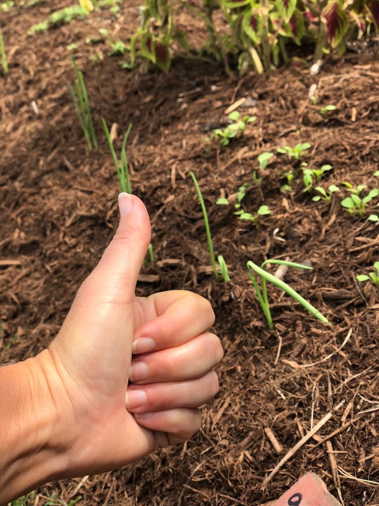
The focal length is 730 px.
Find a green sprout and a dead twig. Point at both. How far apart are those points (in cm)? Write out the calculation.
Green sprout: pixel (210, 236), depth ≈ 68.7 cm
Dead twig: pixel (300, 443), depth ≈ 58.7 cm
Gap across the image ≈ 18.1 cm
Depth gap = 68.7 - 58.7 = 10.0 cm
Straight-line distance = √(gap across the image² + depth gap²) = √(18.1² + 10.0²) = 20.7 cm
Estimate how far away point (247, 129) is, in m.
0.875
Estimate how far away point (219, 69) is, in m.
1.025
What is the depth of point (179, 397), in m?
0.564
